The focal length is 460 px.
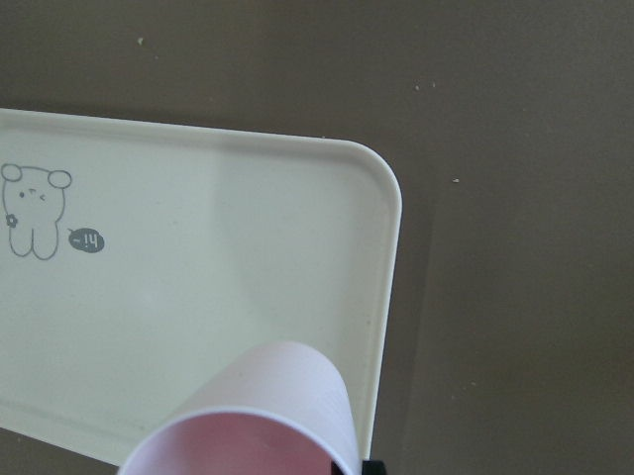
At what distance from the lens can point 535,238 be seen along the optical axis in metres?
0.233

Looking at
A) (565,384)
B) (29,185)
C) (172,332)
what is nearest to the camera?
(565,384)

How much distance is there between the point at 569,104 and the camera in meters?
0.223

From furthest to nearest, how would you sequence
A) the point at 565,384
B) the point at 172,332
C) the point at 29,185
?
1. the point at 29,185
2. the point at 172,332
3. the point at 565,384

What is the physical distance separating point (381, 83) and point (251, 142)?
0.081m

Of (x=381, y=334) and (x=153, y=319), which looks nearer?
(x=381, y=334)

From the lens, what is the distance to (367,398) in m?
0.260

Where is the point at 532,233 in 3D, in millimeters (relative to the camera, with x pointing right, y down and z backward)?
(109, -1, -233)

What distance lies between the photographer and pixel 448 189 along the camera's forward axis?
0.792 ft

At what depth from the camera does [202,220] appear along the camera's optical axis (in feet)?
0.916

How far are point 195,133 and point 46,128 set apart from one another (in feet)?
0.365

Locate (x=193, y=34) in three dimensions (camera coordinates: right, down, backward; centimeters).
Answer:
(-7.4, -12.0, -27.1)

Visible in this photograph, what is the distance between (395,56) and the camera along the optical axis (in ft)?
0.795

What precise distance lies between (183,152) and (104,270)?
9.7 centimetres

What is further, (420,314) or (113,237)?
(113,237)

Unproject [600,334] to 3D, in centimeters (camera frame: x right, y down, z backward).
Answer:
(14.1, 5.0, -22.9)

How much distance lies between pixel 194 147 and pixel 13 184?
0.468 ft

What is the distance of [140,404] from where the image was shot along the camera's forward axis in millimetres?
303

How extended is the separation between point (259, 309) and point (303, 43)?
15.5 cm

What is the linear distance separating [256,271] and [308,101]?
0.103 m

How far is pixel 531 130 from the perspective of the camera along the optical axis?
9.00 inches

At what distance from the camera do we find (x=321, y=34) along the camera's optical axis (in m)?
0.252

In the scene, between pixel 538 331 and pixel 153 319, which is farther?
pixel 153 319
